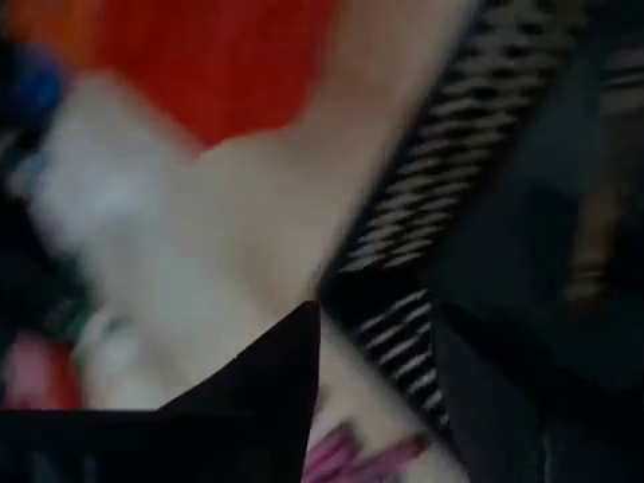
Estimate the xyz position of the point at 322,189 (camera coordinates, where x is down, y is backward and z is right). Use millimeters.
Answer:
(-26, -224, 1)

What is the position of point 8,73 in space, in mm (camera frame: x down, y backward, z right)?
(-169, -450, -314)

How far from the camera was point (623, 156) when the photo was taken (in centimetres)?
13.4

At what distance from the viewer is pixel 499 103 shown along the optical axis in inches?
5.35

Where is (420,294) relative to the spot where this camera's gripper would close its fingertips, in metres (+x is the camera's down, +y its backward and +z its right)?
(0.001, -0.062, 0.023)

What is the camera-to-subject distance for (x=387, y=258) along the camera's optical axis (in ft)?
0.530

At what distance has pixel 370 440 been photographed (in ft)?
0.726

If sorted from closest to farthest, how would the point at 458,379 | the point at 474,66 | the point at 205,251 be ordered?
the point at 458,379, the point at 474,66, the point at 205,251

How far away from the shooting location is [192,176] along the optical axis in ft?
0.976

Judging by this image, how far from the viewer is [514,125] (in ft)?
0.483

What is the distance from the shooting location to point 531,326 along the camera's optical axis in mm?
160

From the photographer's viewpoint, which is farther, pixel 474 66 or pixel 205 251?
pixel 205 251

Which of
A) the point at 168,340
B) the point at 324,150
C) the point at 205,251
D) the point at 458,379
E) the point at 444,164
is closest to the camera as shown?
the point at 458,379

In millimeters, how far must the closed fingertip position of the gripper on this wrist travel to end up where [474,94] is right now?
73

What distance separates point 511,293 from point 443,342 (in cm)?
8.4

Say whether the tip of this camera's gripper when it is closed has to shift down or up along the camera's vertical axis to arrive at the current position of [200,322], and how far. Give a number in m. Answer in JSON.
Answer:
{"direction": "down", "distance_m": 0.038}

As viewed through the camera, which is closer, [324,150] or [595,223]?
[595,223]

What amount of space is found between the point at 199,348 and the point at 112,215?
5.98 inches

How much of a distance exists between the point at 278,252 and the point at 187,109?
0.091m

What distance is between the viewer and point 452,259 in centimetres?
17.7

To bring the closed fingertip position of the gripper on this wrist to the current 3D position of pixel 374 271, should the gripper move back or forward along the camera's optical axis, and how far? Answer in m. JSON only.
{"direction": "forward", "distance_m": 0.055}

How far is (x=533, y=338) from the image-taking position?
0.526 ft

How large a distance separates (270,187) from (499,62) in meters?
0.150

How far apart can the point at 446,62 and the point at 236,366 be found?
9.5 centimetres

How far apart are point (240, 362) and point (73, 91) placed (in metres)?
0.428

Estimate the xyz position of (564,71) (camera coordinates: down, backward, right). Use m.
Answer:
(-0.057, -0.140, 0.081)

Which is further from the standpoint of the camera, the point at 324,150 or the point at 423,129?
the point at 324,150
